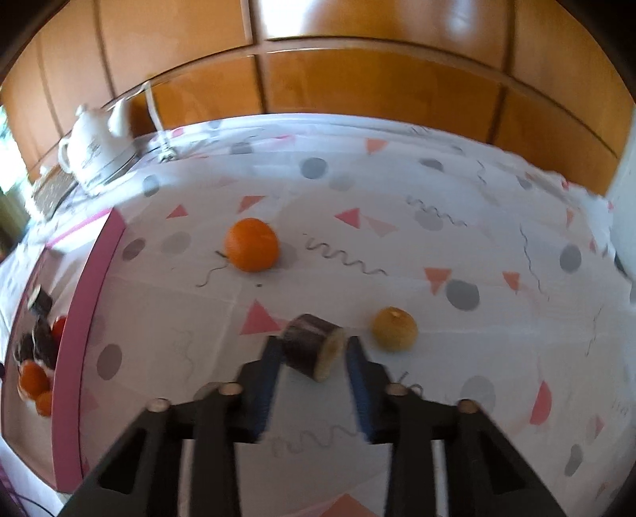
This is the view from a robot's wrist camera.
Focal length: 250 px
Q: Tell me if pixel column 466, row 131 is beyond 130 mm from the camera. Return a boolean.
A: True
Q: In this picture, how far from the camera is the table at column 397, row 254? Report lengths in millimeters. It may not be in the frame, in which case answer 'none'.
A: 186 mm.
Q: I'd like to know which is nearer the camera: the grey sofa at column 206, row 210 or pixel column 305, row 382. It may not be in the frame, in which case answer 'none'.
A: none
Q: How much distance lies between pixel column 258, row 389 and pixel column 418, row 168, point to point? Report lengths in millimeters.
A: About 262 mm, straight-line.
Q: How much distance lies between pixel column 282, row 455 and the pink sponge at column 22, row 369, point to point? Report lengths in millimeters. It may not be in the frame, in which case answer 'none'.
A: none
